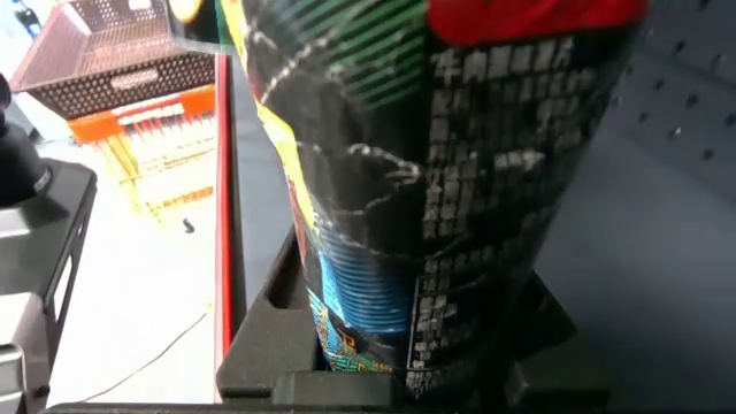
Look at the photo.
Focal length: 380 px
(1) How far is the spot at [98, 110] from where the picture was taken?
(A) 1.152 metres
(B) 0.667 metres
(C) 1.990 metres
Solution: (B)
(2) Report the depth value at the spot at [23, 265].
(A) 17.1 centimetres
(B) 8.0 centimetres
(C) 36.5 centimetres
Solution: (C)
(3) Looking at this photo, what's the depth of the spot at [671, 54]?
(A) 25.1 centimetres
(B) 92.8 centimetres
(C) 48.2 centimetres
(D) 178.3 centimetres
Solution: (A)
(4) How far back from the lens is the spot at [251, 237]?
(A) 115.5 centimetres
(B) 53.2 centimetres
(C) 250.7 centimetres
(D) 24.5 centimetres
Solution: (D)
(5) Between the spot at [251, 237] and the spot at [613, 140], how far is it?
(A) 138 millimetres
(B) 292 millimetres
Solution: (B)
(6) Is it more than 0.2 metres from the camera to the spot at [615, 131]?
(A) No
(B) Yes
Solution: (B)
